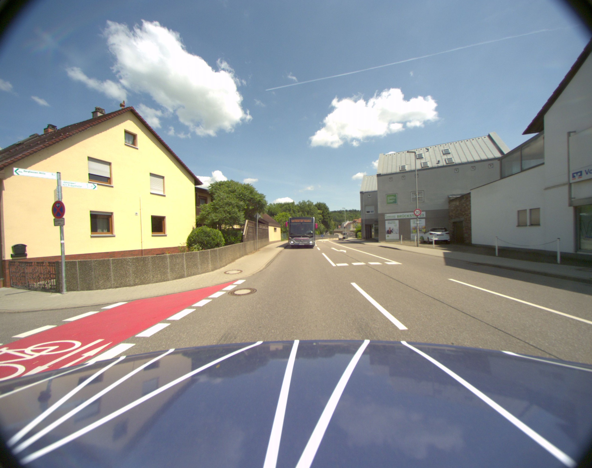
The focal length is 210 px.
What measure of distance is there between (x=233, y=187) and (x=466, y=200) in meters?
20.2

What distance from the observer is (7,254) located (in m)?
8.01

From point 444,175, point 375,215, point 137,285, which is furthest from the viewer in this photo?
point 375,215

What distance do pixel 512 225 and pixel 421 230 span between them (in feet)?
38.3

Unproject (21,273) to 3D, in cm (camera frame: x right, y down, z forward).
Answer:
(-1059, 141, 797)

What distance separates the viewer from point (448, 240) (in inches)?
747

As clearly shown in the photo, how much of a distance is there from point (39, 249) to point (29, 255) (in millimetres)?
348

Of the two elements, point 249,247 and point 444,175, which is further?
point 444,175

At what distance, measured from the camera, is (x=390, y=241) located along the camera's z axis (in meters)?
25.6

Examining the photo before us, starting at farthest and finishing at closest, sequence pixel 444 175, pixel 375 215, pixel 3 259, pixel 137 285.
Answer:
pixel 375 215 > pixel 444 175 > pixel 3 259 > pixel 137 285

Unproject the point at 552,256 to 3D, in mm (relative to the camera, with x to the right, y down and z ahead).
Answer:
(12298, 954, 10022)

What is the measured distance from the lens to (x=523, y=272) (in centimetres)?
739

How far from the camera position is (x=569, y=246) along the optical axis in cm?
914

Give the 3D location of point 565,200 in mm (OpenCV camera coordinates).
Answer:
(11976, -1574, 9269)

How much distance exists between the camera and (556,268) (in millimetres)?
7905

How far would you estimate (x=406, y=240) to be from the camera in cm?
2480

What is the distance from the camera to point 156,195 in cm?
1349

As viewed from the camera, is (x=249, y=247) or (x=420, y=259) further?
(x=249, y=247)

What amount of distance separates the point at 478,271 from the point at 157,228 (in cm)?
2077

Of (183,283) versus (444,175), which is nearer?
(183,283)

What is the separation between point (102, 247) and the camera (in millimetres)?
10797

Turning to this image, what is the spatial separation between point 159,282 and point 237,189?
8.95 metres

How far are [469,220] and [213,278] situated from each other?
21.5 m
